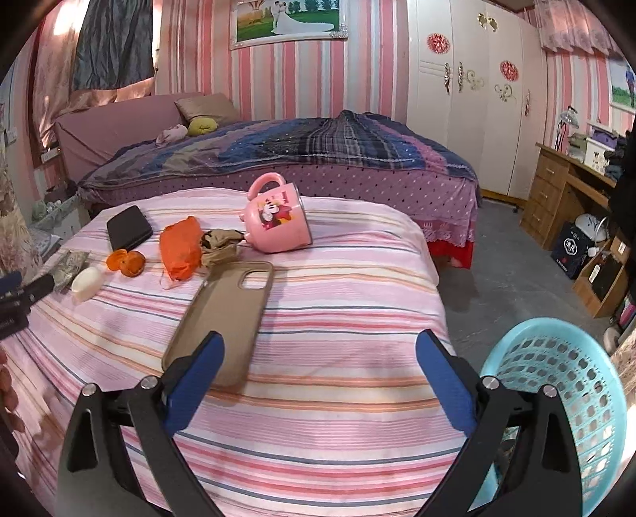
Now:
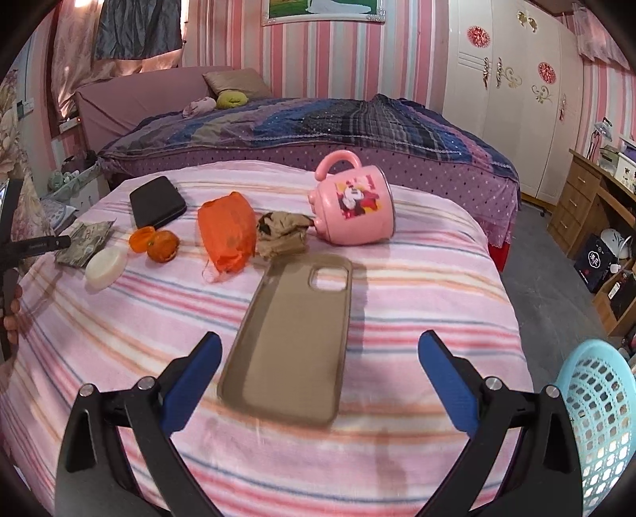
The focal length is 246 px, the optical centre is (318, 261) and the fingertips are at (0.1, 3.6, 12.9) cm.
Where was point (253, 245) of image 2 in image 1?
[200, 258]
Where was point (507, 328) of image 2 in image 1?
[421, 312]
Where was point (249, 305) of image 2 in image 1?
[190, 303]
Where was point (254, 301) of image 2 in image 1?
[194, 300]
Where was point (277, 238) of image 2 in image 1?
[214, 251]
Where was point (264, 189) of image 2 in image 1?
[214, 211]
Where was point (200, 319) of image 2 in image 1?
[156, 316]
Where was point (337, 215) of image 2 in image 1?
[259, 228]
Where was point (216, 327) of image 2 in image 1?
[166, 320]
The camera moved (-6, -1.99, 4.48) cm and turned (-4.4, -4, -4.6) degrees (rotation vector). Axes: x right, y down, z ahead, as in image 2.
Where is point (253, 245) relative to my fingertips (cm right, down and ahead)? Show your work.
Match in image 1: (200, 258)
Lens distortion: too large to triangulate
Estimated depth: about 23.6 cm
Right of the camera: about -6.4 cm
Down from the camera: about -1.5 cm
From the fingertips = (right, down, depth) - fingertips = (-6.4, -1.5, 23.6) - (0.1, 3.6, 12.9) = (-6.5, -5.1, 10.7) cm
Between the fingers? no
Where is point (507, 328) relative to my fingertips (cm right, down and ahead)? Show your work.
Match in image 1: (421, 312)
Lens distortion: too large to triangulate
Estimated depth: about 16.4 cm
Right of the camera: about 16.8 cm
Down from the camera: about 6.0 cm
From the fingertips = (right, down, depth) - fingertips = (16.8, 6.0, 16.4) - (0.1, 3.6, 12.9) = (16.7, 2.4, 3.5) cm
Between the fingers? no
